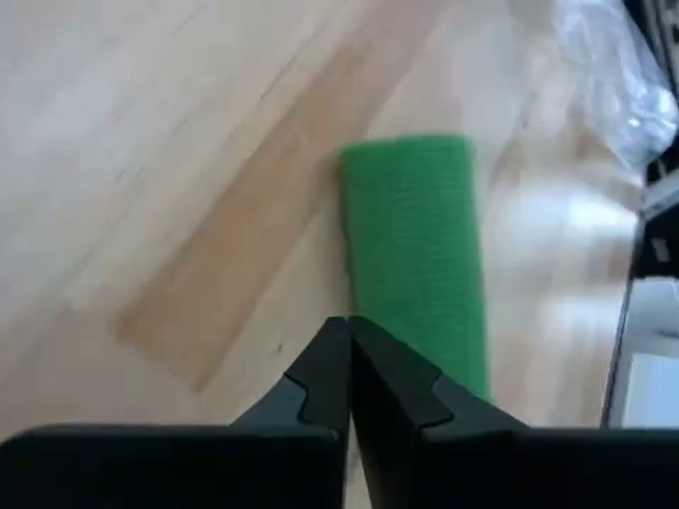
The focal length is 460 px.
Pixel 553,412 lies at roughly 12 inches from the camera.
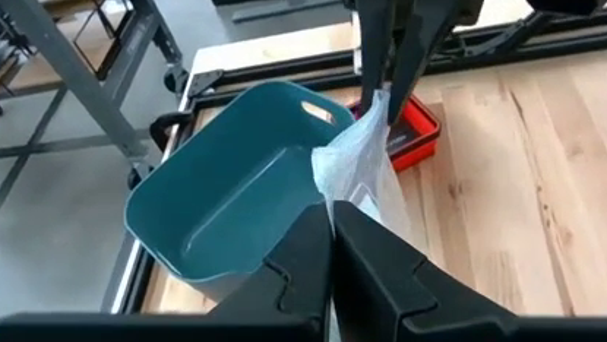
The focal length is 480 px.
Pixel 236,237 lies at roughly 26 inches from the camera.
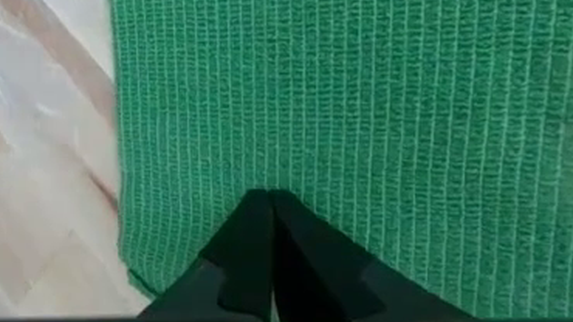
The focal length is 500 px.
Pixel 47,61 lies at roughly 5 inches from the camera.
